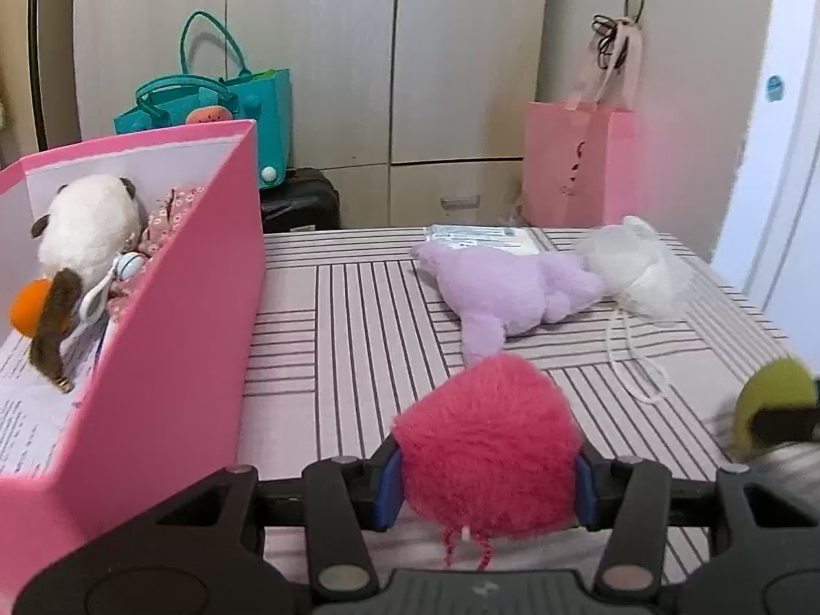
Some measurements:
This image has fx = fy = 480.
Prompt: Quick check: width of the fluffy pink pompom?
A: 3.6 centimetres B: 5.3 centimetres
Response: B: 5.3 centimetres

Prompt: Depth comparison between the pink bag and the pink box: which is farther?
A: the pink box B: the pink bag
Response: B: the pink bag

Prompt: In this image, which is closer: the purple plush or the fluffy pink pompom?
A: the purple plush B: the fluffy pink pompom
Response: B: the fluffy pink pompom

